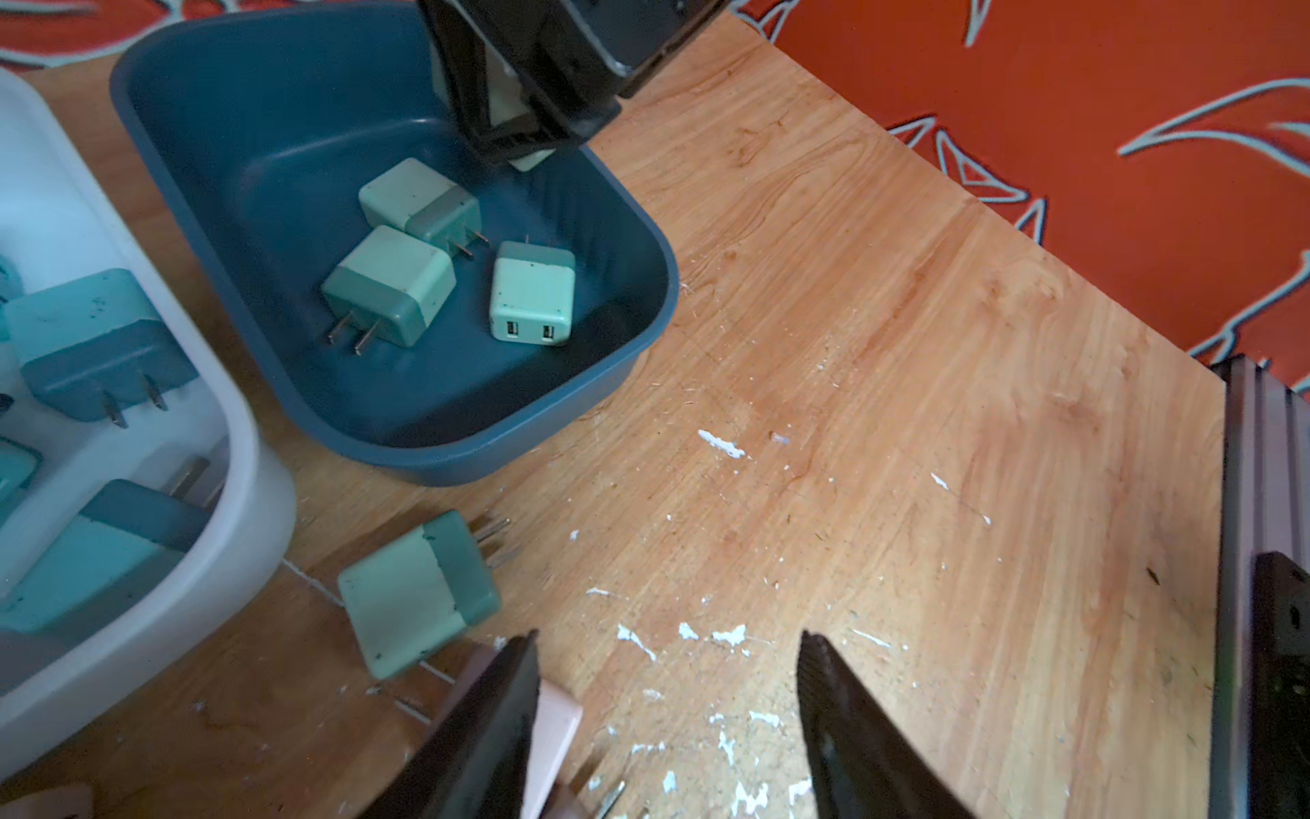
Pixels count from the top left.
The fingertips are 117 mm off the tabletop.
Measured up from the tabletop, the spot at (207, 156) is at 22 mm.
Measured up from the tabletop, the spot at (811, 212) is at 0 mm.
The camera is 222 mm above the tabletop.
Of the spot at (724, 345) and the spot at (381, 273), the spot at (381, 273) is higher.
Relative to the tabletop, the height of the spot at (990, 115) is 30 mm.
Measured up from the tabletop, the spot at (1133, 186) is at 48 mm.
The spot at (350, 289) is 29 mm above the tabletop.
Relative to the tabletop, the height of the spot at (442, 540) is 27 mm.
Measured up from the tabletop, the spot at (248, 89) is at 38 mm.
